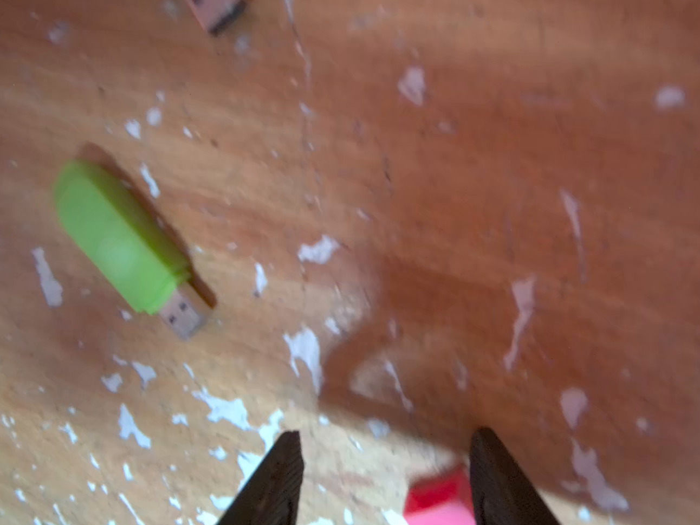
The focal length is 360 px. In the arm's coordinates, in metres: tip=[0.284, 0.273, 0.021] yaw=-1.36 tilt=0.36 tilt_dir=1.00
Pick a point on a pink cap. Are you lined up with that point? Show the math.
Pink cap: at (440, 514)
Going straight down, the gripper lands at: (397, 430)
Offset right in the image ≈ 0.013 m
Offset up in the image ≈ -0.019 m
Image right, in the arm's axes = (cos(yaw), sin(yaw)) = (cos(-1.36), sin(-1.36)) = (0.209, -0.978)
Image up, in the arm's axes = (-sin(yaw), cos(yaw)) = (0.978, 0.209)
Move = offset right × image right + offset up × image up = 0.013 × (0.209, -0.978) + (-0.019) × (0.978, 0.209) = (-0.016, -0.017) m
Goal = tip + move = (0.284, 0.273) + (-0.016, -0.017) = (0.268, 0.256) m
Distance to move = √((-0.016)² + (-0.017)²) = 0.023 m
Lined up (within 0.02 m)? 0.023 ≥ 0.02, so no
